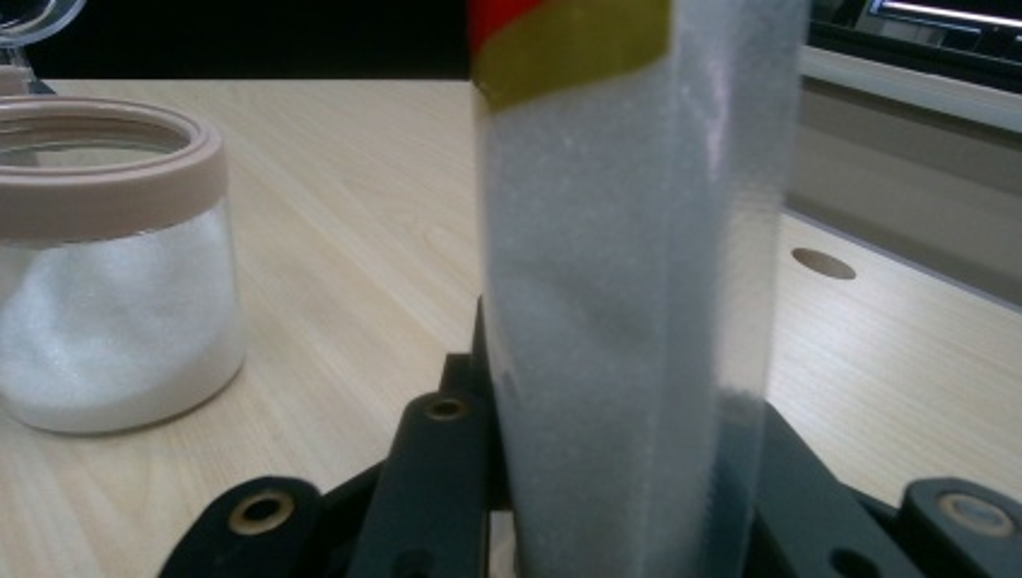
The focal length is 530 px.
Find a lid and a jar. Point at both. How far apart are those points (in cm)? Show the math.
Lid: at (97, 198), depth ≈ 13.5 cm
Jar: at (121, 343), depth ≈ 16.3 cm
Difference in the image plane ≈ 4.3 cm
Depth difference = 16.3 - 13.5 = 2.8 cm
Straight-line distance = √(difference in the image plane² + depth difference²) = √(4.3² + 2.8²) = 5.1 cm
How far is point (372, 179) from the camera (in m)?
0.405
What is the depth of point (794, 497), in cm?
6.1
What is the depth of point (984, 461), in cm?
25.1
